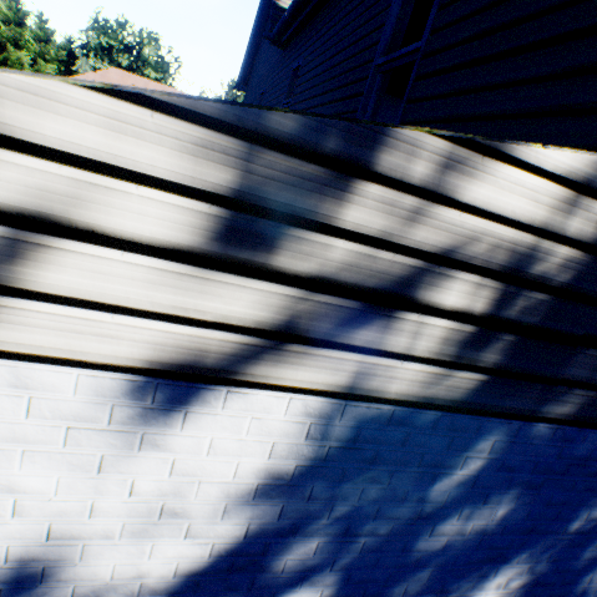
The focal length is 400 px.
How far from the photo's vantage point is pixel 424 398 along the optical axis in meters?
1.33

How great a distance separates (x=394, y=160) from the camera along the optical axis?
101cm

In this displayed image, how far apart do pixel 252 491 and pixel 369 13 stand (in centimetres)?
484

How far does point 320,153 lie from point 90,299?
0.66m

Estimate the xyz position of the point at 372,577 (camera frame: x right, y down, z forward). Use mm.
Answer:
(290, 1074, 1608)

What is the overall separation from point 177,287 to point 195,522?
780 mm

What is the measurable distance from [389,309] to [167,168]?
27.9 inches

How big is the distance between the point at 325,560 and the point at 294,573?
12cm

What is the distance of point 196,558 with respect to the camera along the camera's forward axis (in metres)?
1.36

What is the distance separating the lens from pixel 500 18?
2.10 meters

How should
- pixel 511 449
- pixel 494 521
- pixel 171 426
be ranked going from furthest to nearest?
pixel 494 521 → pixel 511 449 → pixel 171 426

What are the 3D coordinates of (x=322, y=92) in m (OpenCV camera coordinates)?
(0.34, -2.90, 5.42)

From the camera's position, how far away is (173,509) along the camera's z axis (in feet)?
4.16

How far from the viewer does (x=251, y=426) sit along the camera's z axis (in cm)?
122

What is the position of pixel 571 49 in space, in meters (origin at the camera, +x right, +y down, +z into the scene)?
(1.20, -1.09, 1.62)

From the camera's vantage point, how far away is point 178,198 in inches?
36.8

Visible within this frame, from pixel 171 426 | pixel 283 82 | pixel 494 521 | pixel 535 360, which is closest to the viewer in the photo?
pixel 171 426

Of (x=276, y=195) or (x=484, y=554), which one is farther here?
(x=484, y=554)

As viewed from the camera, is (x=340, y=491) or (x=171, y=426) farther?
(x=340, y=491)

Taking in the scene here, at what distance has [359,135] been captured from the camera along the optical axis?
3.17ft

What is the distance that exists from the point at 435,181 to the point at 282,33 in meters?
9.12

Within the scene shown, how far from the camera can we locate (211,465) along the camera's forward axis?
1239 millimetres

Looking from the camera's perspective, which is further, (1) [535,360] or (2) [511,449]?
(2) [511,449]
